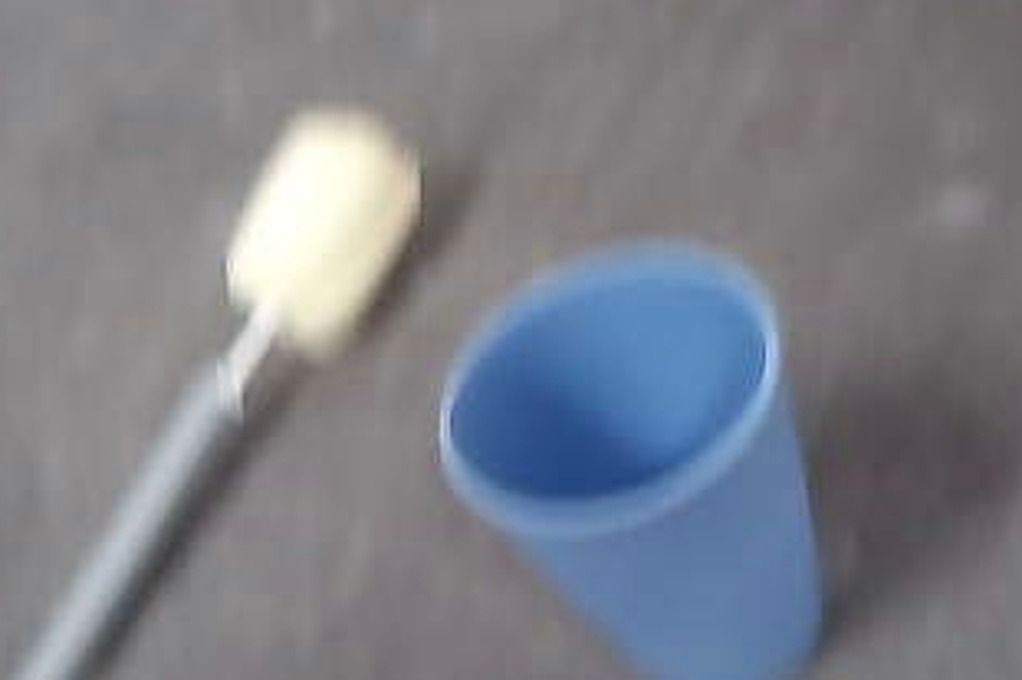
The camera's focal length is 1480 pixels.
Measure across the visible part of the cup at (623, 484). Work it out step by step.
True span ≈ 7.6 cm
Endpoints: (474, 511), (801, 453)
Span in the image = √((801 - 474)² + (511 - 453)²) = 332 px
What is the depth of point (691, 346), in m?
0.37
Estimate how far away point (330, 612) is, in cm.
48.5
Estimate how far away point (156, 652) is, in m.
0.50
